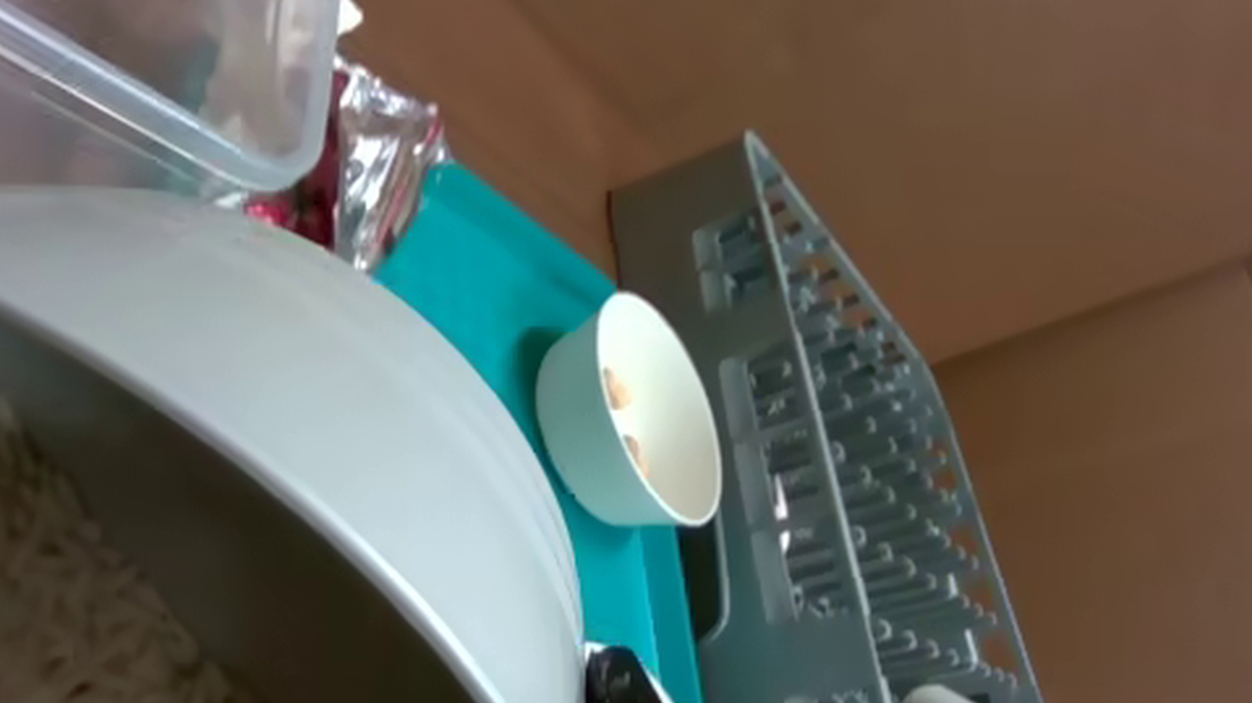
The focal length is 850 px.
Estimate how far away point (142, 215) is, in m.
0.09
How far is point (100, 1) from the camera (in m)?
0.27
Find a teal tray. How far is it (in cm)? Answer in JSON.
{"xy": [484, 273], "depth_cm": 41.8}
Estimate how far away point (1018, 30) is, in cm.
65.8
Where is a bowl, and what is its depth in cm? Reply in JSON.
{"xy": [654, 422], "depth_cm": 47.4}
